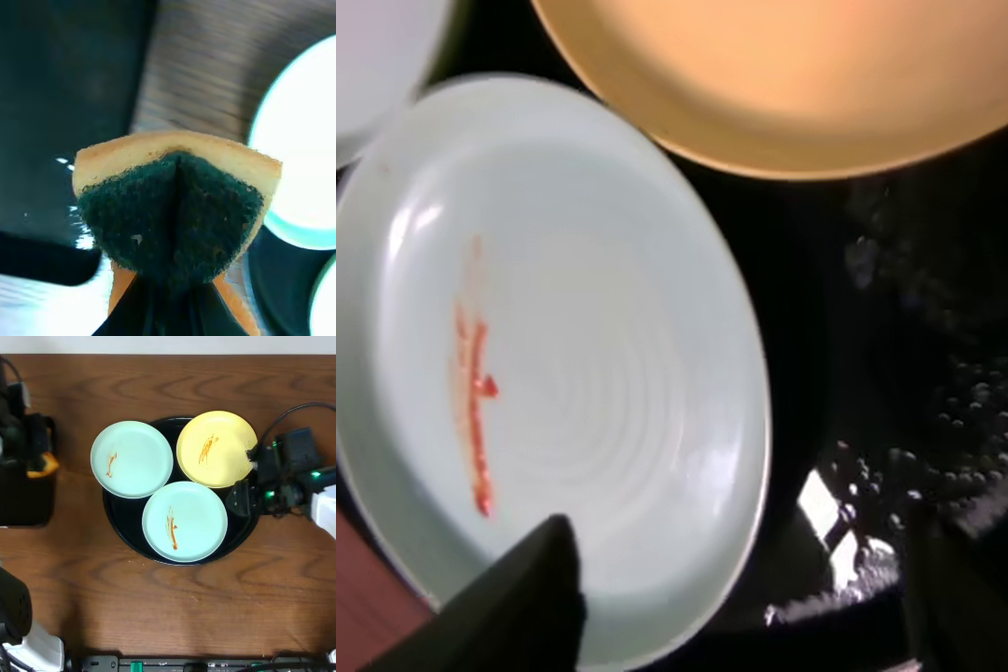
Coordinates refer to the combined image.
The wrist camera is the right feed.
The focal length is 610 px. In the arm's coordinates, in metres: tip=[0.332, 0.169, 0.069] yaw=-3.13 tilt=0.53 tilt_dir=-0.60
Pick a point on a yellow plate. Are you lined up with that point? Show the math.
Yellow plate: at (859, 77)
Spot straight below the gripper: (846, 431)
Offset right in the picture: about 0.003 m
Offset up in the picture: about 0.087 m
Picture right, in the arm's axes = (cos(yaw), sin(yaw)) = (cos(-3.13), sin(-3.13)) = (-1.000, -0.012)
Picture up, in the arm's axes = (-sin(yaw), cos(yaw)) = (0.012, -1.000)
Move = offset right * picture right + offset up * picture up = 0.003 * (-1.000, -0.012) + 0.087 * (0.012, -1.000) = (-0.002, -0.087) m
Target = tip + move = (0.332, 0.169) + (-0.002, -0.087) = (0.330, 0.082) m
Distance to move = sqrt((-0.002)^2 + (-0.087)^2) = 0.087 m
Lined up (within 0.02 m)? 0.087 >= 0.02, so no
